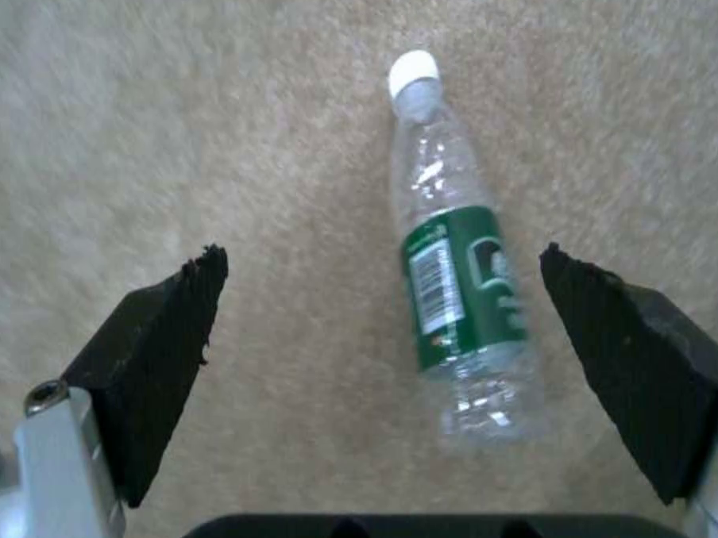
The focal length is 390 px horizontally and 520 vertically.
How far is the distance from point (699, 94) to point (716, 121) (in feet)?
0.054

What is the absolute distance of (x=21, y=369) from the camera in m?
0.275

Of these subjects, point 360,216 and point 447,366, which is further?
point 360,216

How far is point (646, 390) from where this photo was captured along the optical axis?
0.283ft

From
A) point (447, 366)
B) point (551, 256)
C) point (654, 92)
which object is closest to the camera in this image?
point (551, 256)

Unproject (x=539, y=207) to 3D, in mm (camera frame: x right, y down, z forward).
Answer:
(121, -31, 259)

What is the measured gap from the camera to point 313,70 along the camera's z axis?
0.289 meters

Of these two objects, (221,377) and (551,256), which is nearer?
(551,256)

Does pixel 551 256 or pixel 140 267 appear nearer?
pixel 551 256

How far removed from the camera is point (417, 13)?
0.290m

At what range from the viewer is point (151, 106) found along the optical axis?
0.974ft

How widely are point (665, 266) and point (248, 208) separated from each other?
0.898ft

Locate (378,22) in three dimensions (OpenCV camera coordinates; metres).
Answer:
(0.015, -0.140, 0.292)

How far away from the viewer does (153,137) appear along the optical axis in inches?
11.51

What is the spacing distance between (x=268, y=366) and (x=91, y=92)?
22.4cm

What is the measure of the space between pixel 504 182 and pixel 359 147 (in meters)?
0.102

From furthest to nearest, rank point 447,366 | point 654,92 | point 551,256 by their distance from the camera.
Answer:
point 654,92 → point 447,366 → point 551,256

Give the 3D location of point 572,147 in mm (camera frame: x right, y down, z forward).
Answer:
(145, -63, 264)

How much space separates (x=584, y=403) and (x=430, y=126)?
15.8cm

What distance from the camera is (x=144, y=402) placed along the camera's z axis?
8.0 cm

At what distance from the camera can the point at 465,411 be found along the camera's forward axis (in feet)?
0.661

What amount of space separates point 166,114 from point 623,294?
0.306 metres

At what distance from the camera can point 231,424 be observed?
0.841 ft
